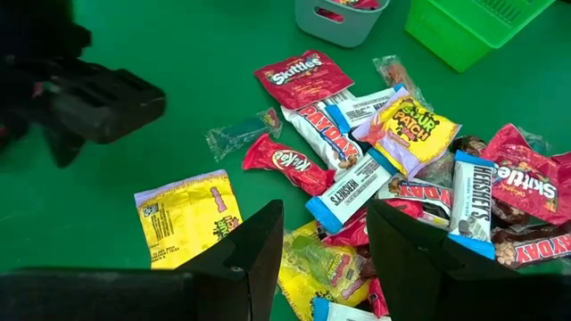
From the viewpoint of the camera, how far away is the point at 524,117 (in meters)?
0.319

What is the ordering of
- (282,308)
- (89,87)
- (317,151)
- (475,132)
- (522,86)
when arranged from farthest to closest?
(522,86) → (475,132) → (317,151) → (282,308) → (89,87)

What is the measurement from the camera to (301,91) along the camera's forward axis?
11.62 inches

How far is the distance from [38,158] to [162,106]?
0.520ft

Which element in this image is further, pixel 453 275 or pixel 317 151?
pixel 317 151

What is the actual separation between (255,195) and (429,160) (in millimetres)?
160

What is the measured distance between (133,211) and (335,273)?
17.6cm

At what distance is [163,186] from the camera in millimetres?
255

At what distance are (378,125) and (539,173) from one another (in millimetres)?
144

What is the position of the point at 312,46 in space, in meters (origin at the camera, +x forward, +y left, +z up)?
(0.336, -0.029, 0.136)

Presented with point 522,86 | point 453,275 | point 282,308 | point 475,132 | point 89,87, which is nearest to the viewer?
point 453,275

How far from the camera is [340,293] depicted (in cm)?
21.9

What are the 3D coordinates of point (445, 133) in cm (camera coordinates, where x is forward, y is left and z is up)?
(26.7, -14.7, 2.8)

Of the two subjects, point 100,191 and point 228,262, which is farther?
point 100,191

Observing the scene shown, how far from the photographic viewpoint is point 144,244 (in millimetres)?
236

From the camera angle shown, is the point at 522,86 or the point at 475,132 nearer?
the point at 475,132

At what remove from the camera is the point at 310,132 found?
27.4 cm

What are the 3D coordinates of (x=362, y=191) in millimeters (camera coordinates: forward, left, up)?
(247, -64, -24)

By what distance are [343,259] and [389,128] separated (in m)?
0.126

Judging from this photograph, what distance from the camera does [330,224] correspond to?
231 mm

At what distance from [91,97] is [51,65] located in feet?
0.152

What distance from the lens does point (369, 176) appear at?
25.7 centimetres

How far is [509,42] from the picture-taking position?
0.365 m
